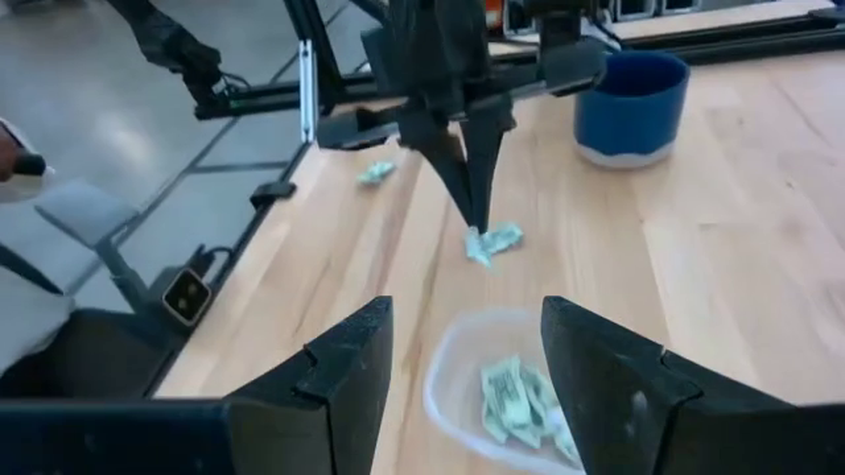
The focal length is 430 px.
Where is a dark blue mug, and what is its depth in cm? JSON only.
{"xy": [629, 110], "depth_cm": 39.6}
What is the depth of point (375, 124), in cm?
28.7
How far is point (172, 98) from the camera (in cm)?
366.1
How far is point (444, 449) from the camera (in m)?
0.289
